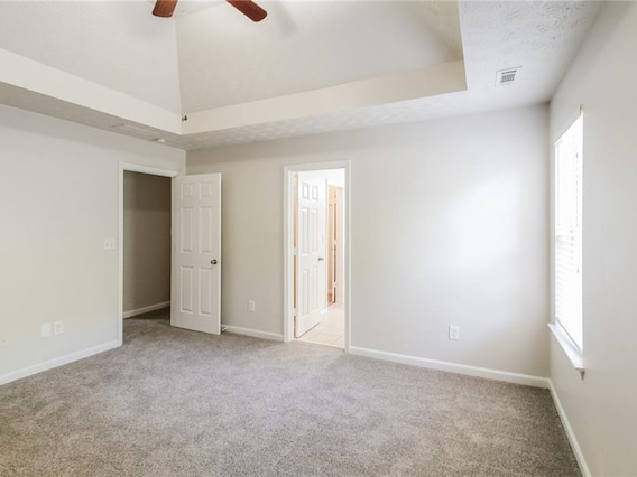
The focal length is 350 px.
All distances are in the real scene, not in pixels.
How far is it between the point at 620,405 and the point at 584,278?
68 cm

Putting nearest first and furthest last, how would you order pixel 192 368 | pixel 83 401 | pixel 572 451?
pixel 572 451, pixel 83 401, pixel 192 368

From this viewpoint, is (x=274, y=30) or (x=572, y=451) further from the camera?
(x=274, y=30)

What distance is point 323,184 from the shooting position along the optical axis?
4.95m

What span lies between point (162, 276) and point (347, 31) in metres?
4.74

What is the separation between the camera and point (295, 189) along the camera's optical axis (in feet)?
13.6

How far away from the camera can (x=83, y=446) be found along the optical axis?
2114mm

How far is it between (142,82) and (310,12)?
1732 millimetres

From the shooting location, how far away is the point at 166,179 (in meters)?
5.71

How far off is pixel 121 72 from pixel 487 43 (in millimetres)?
2931

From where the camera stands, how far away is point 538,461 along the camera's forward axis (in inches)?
78.5

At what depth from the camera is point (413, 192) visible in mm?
3360

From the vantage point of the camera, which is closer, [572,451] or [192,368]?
[572,451]

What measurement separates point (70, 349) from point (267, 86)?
10.7 feet

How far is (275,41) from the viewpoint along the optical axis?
9.36 feet

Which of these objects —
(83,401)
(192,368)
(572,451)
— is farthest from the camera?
(192,368)

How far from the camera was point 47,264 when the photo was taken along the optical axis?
3.28 meters

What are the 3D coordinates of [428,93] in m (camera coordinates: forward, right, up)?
(2.73, 0.87, 1.15)

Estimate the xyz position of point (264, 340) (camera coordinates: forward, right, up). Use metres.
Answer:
(4.10, -0.65, -1.22)

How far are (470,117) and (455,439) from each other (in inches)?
103

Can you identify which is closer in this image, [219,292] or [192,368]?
[192,368]

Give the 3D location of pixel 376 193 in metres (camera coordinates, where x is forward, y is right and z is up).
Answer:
(3.53, 0.59, 0.46)

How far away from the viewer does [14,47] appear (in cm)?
251
